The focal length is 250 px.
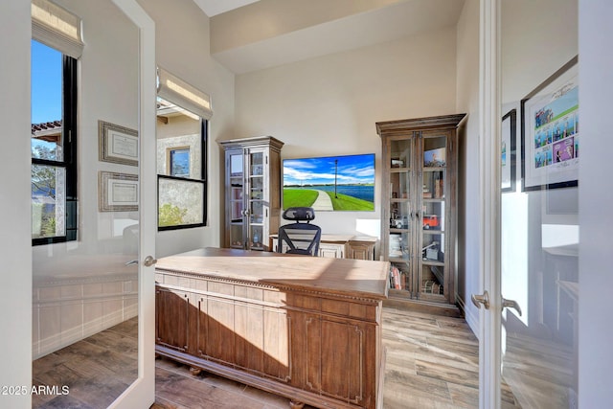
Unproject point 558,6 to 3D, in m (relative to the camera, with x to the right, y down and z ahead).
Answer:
(0.74, -0.58, 0.72)

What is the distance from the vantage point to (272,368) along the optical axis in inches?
61.9

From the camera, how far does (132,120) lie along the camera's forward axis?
1.54 metres

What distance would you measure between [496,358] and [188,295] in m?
1.85

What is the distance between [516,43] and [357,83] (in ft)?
9.21

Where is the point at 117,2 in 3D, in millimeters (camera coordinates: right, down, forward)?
(-1037, -1107, 1344)

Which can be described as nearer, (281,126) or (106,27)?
(106,27)

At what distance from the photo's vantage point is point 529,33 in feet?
3.01

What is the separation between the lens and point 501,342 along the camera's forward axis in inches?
38.1

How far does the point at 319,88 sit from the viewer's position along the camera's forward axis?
147 inches

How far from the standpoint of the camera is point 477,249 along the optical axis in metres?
2.31

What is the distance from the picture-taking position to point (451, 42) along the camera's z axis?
3092mm

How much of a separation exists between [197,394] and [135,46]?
7.42 ft

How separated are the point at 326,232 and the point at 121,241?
2.62 meters

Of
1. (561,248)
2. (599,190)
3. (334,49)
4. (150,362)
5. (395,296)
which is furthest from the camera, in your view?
(334,49)

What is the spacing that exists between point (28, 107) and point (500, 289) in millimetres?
1904

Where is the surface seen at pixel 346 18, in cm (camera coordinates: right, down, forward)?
(47, -222, 293)

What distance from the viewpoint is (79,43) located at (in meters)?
1.63

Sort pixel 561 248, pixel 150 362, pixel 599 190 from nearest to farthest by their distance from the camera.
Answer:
pixel 599 190
pixel 561 248
pixel 150 362

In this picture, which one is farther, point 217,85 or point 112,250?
point 217,85

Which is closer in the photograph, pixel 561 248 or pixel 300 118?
pixel 561 248

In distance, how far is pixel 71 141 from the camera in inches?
62.6

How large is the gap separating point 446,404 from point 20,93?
8.61 ft
